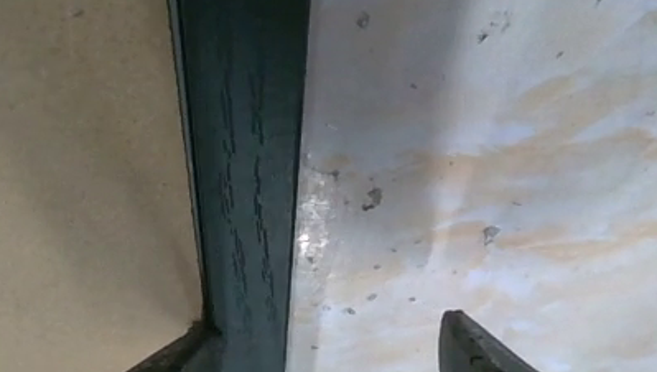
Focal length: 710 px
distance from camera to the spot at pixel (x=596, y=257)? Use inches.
It's roughly 6.4 in from the lens.
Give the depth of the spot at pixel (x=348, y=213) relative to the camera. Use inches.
I'd estimate 5.4 in.
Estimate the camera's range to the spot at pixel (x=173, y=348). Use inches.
I'd estimate 4.7 in.
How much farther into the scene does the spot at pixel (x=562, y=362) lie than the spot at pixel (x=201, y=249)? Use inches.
The spot at pixel (x=562, y=362) is farther by 2.9 in.
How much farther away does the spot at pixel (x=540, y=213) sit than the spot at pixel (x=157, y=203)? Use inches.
Depth difference is 0.9 in.
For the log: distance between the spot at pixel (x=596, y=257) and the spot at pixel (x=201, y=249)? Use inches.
Just about 3.6 in.
